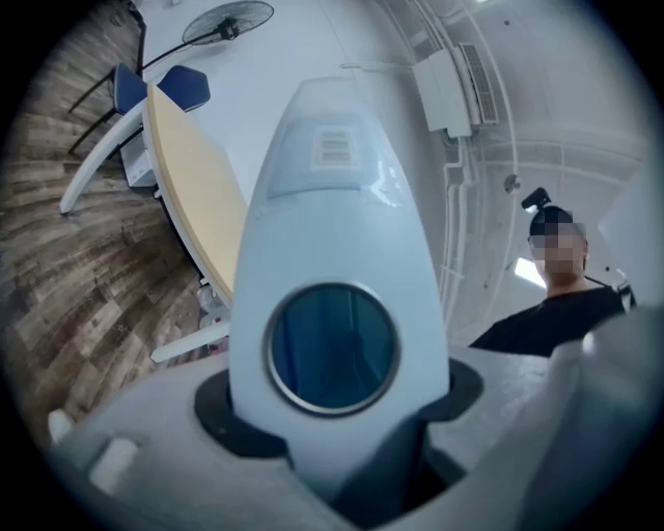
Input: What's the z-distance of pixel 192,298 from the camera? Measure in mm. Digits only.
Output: 1160
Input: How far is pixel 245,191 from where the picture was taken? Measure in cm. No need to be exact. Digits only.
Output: 123
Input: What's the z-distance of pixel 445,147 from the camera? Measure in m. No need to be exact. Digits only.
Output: 1.65
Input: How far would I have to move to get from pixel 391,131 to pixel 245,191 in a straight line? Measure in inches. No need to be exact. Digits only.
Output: 73
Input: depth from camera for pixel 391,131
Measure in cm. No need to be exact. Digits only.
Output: 155
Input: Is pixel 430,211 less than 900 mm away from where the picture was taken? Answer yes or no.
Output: no
